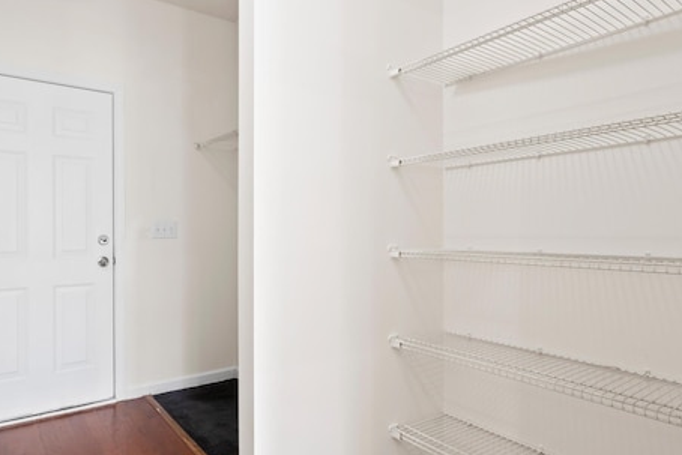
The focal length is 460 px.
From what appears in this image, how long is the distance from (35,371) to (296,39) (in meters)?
2.58

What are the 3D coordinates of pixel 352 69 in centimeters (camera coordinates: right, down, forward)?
(4, -58, 171)

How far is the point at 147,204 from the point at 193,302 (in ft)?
2.51

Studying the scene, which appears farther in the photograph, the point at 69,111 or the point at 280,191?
the point at 69,111

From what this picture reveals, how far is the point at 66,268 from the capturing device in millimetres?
2902

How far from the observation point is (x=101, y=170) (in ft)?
9.92

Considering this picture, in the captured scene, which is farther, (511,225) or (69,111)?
(69,111)

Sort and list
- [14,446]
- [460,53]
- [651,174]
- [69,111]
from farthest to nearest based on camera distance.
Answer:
1. [69,111]
2. [14,446]
3. [460,53]
4. [651,174]

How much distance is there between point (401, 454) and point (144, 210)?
232 centimetres

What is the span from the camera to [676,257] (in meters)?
1.30

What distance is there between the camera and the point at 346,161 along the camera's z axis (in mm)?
1694

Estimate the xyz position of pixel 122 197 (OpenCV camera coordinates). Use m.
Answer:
(-1.44, -0.20, 3.07)

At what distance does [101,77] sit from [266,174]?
7.08ft

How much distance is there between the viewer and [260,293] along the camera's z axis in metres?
1.48

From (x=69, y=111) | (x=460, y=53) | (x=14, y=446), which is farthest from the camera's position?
(x=69, y=111)

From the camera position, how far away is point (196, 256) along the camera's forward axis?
3.39m

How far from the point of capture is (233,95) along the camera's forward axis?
356 cm

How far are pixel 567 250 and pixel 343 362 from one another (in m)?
0.88

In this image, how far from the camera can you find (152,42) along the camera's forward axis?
3227mm

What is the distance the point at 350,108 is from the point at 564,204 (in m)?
0.83

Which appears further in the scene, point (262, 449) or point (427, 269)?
point (427, 269)

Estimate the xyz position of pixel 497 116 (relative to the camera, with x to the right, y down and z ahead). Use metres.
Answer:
(0.61, -0.43, 1.78)

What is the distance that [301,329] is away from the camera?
5.13 ft
